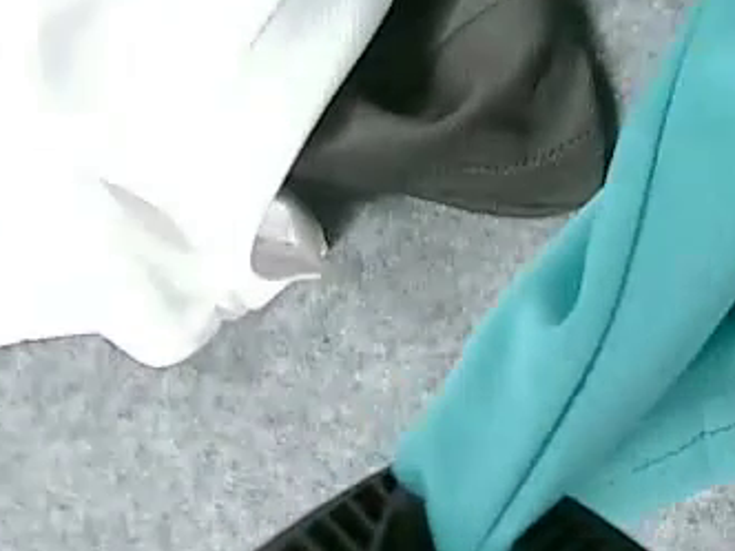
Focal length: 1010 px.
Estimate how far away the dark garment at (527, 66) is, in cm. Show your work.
True size: about 5.4 cm
Edges: (387, 14), (614, 98)
Size in the image = sqrt((614 - 387)^2 + (98 - 14)^2) = 242 px
Distance from the camera = focal length * true size / size in the image = 1010 * 5.4 / 242 = 22.5 cm
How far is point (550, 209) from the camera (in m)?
0.238
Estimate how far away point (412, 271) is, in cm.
25.2
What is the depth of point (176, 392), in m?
0.276
